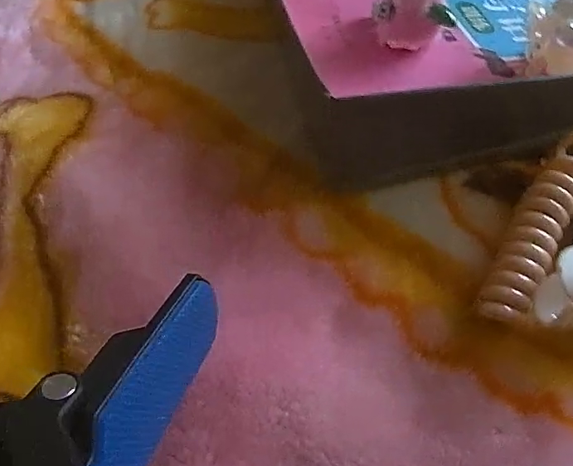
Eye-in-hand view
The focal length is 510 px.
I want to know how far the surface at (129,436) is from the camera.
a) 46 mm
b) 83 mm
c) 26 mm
b
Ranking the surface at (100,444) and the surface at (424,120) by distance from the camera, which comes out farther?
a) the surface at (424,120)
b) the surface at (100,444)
a
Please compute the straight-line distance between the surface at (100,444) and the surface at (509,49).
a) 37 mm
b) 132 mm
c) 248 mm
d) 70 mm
c
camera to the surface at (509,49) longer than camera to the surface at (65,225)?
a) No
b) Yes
b
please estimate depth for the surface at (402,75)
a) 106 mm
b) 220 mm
b
